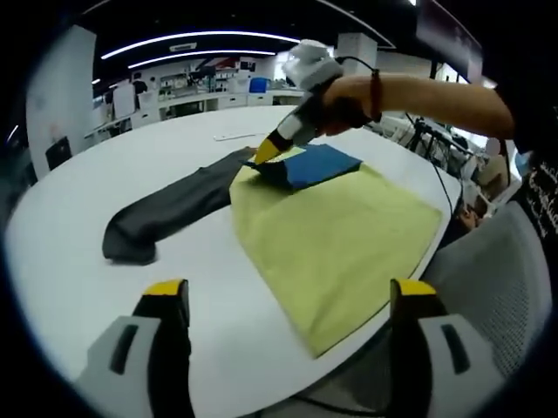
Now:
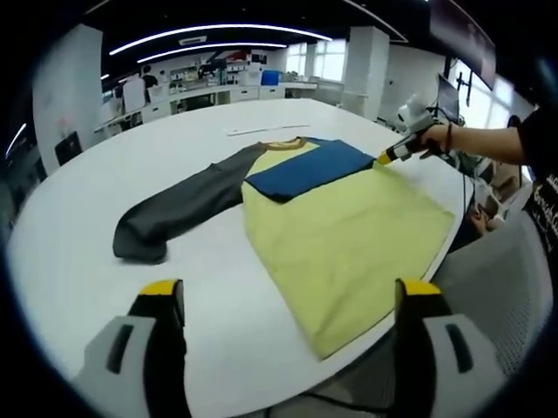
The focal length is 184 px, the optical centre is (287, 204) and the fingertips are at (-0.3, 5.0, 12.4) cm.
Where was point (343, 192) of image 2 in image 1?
[331, 192]
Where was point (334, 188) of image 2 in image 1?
[321, 189]
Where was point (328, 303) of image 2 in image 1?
[319, 300]
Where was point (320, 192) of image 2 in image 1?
[307, 193]
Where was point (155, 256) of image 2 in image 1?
[144, 256]
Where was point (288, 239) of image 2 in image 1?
[277, 238]
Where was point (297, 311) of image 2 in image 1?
[289, 308]
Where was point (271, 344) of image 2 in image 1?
[264, 343]
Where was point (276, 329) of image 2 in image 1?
[269, 327]
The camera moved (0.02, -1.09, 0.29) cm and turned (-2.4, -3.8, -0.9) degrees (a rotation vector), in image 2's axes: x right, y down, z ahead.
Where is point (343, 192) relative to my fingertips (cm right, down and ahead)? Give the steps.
Match in image 1: (331, 192)
Lens distortion: small
Corrected for the turn = (331, 192) rotated by (2.4, 3.8, 0.9) degrees = (345, 185)
Parallax in y = 185 - 192 = -7 px, too small to triangulate
Estimated depth ≈ 31.7 cm
Right of the camera ≈ 10.1 cm
Down from the camera ≈ -2.3 cm
From the fingertips = (right, down, depth) - fingertips = (10.1, -2.3, 31.7) - (-0.3, 5.0, 12.4) = (10.4, -7.3, 19.3) cm
Between the fingers? no
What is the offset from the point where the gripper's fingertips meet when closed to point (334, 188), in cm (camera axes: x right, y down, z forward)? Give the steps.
Match in image 1: (321, 189)
Lens distortion: small
Corrected for the turn = (321, 189) rotated by (2.4, 3.8, 0.9) degrees = (334, 182)
Parallax in y = 182 - 188 = -6 px, too small to triangulate
Estimated depth ≈ 32.4 cm
Right of the camera ≈ 8.5 cm
Down from the camera ≈ -2.9 cm
From the fingertips = (right, down, depth) - fingertips = (8.5, -2.9, 32.4) - (-0.3, 5.0, 12.4) = (8.8, -7.9, 20.0) cm
Between the fingers? no
